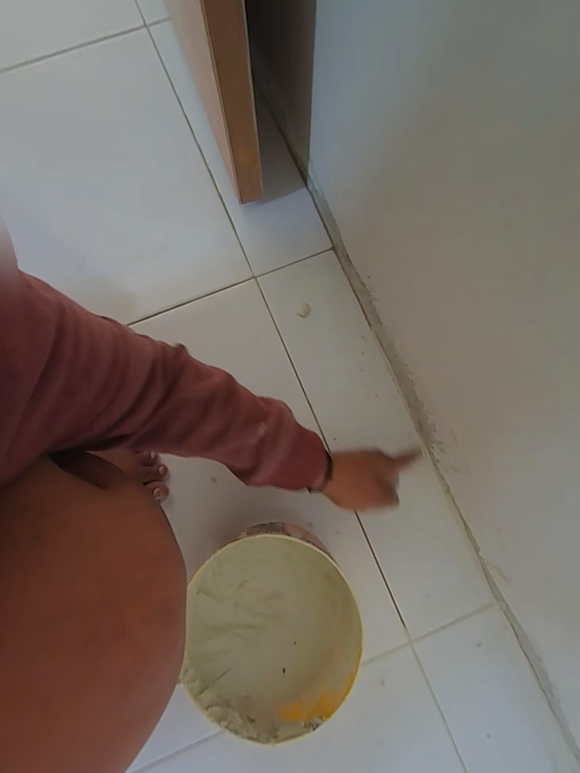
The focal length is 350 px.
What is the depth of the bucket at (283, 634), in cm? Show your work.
Edge pixels: (271, 523), (271, 744)
Real size ≈ 23.3 cm
Apparent size = 744 - 523 = 221 px
Distance from the camera = focal length · real size / apparent size = 350 · 23.3 / 221 = 36.9 cm
